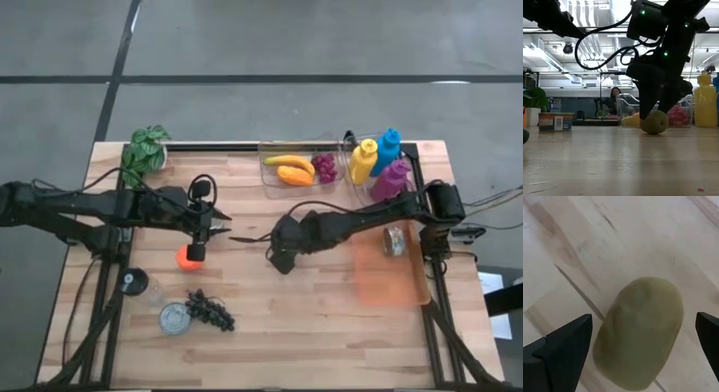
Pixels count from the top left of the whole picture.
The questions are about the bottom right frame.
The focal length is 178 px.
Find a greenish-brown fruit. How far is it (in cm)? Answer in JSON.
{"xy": [639, 329], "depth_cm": 9.6}
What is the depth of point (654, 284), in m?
0.103
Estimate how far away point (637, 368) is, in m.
0.099
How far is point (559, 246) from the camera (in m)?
0.143
